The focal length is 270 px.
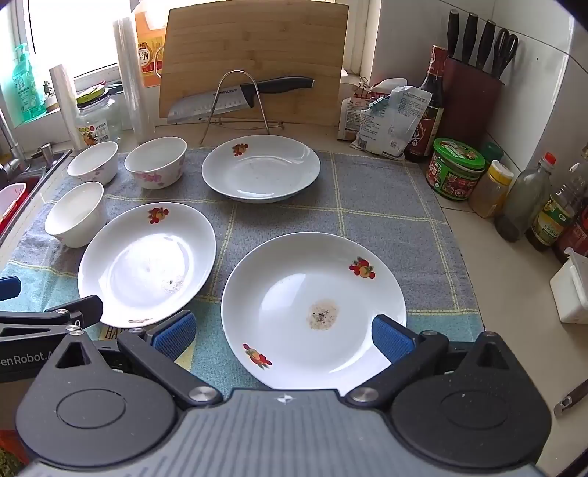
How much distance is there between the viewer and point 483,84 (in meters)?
0.33

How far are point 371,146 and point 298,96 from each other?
167 mm

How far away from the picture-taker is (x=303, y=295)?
291 mm

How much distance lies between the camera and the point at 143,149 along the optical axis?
0.41 m

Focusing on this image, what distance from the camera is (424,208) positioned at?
0.40 metres

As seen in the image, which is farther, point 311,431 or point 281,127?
point 281,127

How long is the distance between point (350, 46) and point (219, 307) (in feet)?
2.03

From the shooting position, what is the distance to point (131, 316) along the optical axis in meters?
0.26

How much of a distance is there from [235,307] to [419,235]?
0.895 feet

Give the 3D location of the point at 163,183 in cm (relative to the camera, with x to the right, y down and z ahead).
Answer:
(-18.9, -10.6, 38.9)

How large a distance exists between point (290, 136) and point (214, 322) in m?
0.41

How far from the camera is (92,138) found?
1.542ft

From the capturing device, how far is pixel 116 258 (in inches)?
12.16

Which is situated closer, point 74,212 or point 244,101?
point 74,212

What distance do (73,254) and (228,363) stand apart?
289 mm

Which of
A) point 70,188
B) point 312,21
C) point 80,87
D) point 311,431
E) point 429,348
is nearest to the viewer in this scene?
point 311,431

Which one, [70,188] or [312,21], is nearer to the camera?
[312,21]

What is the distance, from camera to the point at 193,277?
0.969 feet

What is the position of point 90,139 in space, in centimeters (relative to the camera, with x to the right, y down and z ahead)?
(-44.6, -25.6, 47.2)

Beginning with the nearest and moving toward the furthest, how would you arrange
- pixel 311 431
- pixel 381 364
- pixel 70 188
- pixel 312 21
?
pixel 311 431, pixel 381 364, pixel 312 21, pixel 70 188

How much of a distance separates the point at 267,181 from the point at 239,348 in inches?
10.53

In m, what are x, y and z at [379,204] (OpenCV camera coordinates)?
(0.145, -0.071, 0.398)

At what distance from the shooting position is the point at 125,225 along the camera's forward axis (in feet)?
1.07
